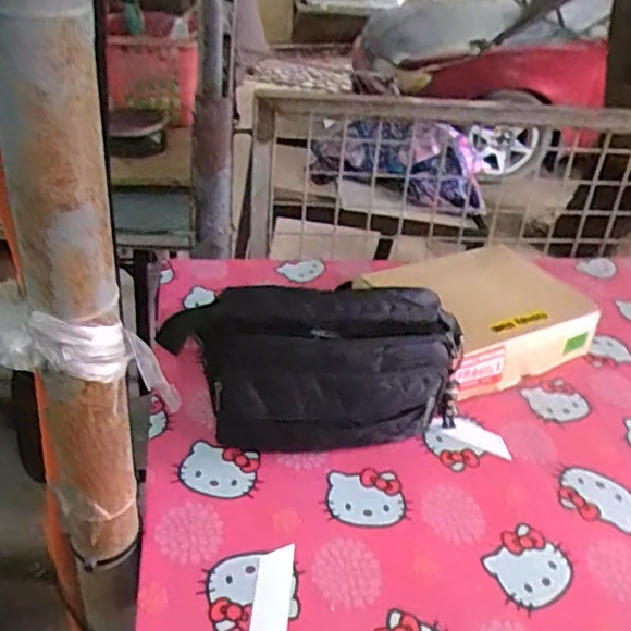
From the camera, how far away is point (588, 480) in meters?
0.702

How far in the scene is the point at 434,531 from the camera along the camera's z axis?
63.0cm

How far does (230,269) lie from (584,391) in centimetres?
54.4

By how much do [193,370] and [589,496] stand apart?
47.0cm

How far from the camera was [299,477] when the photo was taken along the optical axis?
0.680 m

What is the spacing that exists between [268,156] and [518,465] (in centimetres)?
59.0

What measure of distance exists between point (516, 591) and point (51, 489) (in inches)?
16.32

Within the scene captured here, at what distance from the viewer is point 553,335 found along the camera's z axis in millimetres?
821

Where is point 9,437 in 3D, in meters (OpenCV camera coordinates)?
(-0.799, 0.320, 1.701)

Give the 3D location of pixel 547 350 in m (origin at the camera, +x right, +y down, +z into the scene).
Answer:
(0.294, 0.045, 0.824)

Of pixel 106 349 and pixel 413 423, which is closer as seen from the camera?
pixel 106 349

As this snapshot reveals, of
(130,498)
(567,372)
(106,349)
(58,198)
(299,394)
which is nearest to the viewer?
(58,198)

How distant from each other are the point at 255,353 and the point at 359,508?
187 mm

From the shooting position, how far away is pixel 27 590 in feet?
4.661

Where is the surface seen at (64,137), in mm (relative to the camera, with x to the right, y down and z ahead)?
(-141, -100, 367)

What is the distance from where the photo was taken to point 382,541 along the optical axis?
61.8 cm

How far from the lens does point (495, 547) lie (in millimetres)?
624

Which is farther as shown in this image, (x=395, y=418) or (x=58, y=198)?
(x=395, y=418)

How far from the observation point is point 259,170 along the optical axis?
42.18 inches

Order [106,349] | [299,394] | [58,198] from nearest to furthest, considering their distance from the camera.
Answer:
[58,198], [106,349], [299,394]

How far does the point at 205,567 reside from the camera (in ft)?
1.913

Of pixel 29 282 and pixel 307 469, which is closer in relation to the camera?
pixel 29 282

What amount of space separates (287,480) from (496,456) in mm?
236
